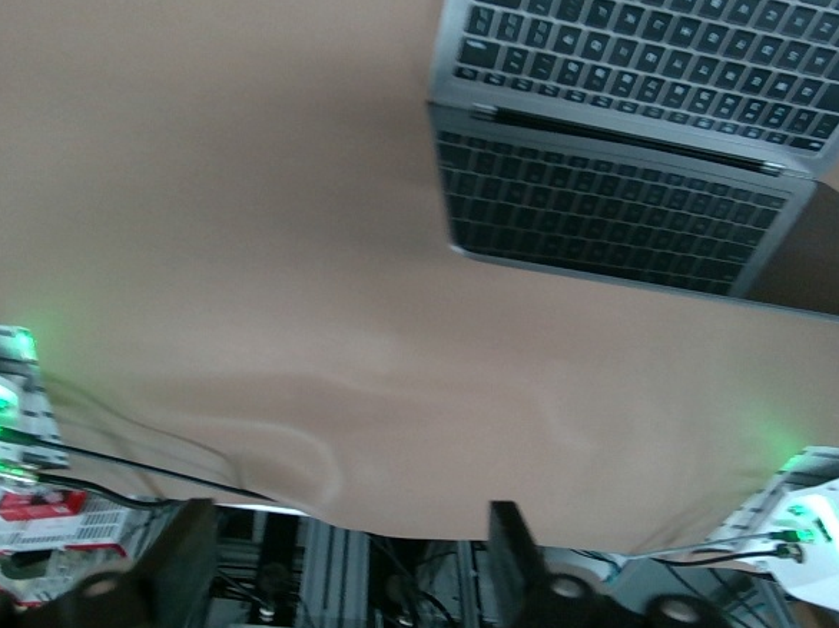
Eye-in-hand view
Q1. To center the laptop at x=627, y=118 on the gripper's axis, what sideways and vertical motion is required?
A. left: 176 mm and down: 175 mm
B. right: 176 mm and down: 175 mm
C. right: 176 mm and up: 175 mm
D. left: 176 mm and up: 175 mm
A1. C.

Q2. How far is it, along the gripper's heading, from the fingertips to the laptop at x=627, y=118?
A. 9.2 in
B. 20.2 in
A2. A.

